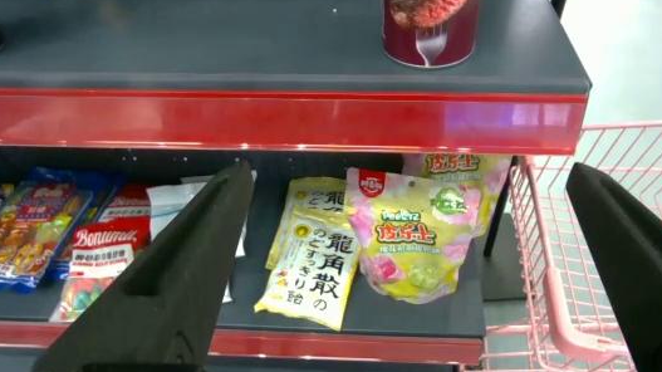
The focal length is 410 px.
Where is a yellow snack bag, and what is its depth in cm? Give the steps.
Pixel: (412, 214)
Edges: (352, 231), (468, 248)
Size in pixels = √((468 − 352)² + (248 − 231)²) = 117 px
Real size ≈ 15.4 cm
Depth = focal length × real size ÷ size in pixels = 410 × 15.4 ÷ 117 = 54.0 cm
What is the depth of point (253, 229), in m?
0.710
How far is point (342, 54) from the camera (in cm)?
29.3
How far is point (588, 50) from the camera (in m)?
2.065
